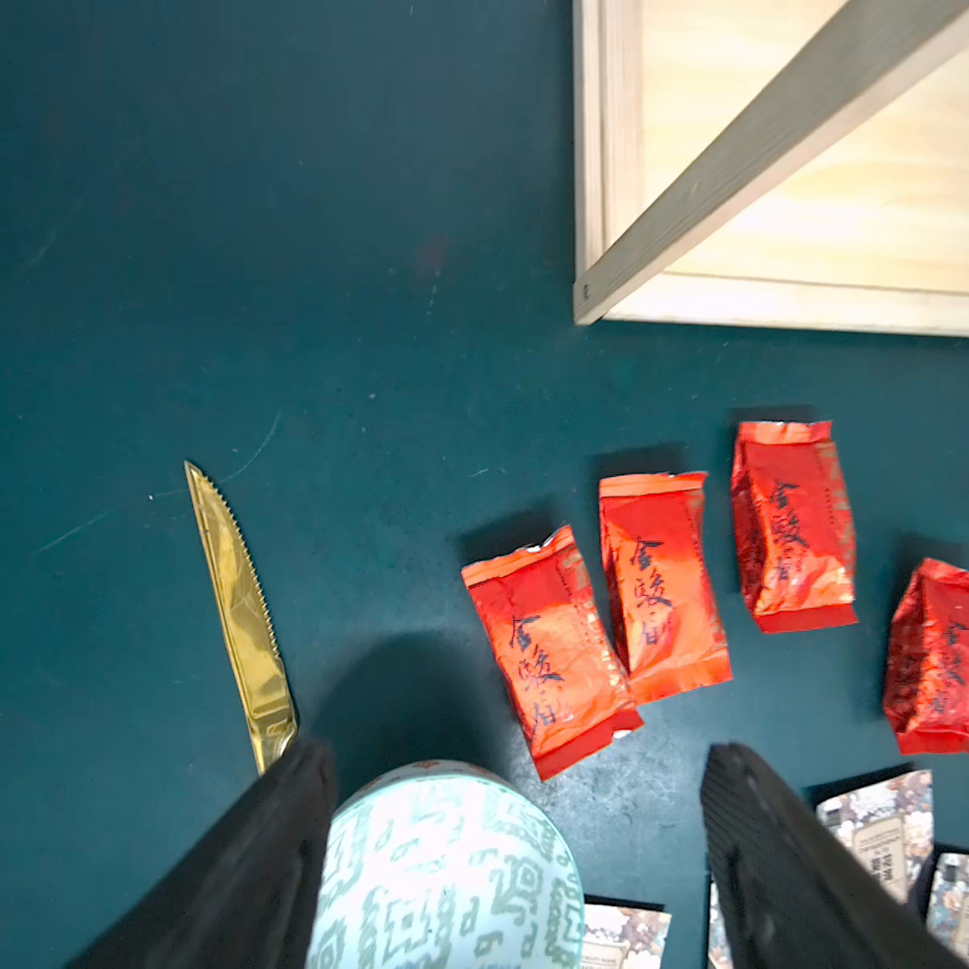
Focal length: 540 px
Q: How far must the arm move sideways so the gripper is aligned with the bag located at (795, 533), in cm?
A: 13.7 cm right
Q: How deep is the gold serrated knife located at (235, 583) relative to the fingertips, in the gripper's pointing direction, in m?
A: 0.128 m
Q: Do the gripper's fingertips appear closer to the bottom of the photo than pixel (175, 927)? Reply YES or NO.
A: NO
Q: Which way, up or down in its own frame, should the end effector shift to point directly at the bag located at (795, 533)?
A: down
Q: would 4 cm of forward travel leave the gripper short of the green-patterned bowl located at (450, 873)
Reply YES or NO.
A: YES
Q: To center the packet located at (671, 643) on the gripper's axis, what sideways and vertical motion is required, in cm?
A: 7.3 cm right, then 10.0 cm down
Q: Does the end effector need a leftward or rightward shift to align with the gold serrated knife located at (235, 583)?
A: left
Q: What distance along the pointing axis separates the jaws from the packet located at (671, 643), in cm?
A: 13.5 cm
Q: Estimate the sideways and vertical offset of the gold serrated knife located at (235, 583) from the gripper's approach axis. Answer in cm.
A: 12.4 cm left, then 6.1 cm down
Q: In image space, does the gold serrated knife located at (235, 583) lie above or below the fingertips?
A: above
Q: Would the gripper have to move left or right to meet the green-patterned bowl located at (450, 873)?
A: left
